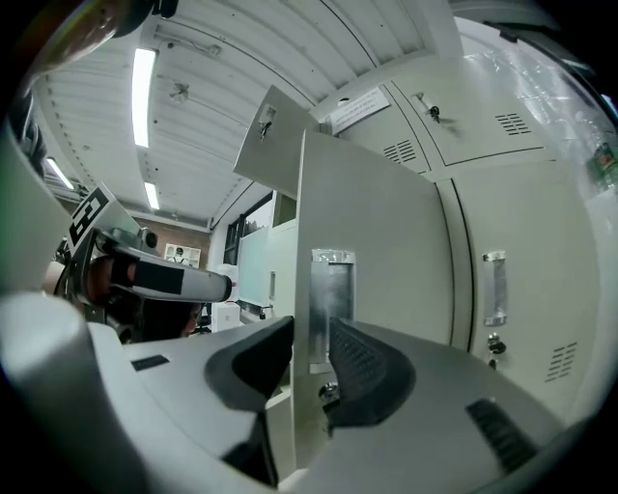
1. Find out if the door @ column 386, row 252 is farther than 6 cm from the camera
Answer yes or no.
Yes.
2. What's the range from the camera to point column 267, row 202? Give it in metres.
2.465
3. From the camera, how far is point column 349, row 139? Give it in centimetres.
38.5
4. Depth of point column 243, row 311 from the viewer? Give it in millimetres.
2623
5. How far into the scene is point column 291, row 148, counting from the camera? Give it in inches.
14.4
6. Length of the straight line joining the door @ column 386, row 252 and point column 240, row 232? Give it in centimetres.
346.4
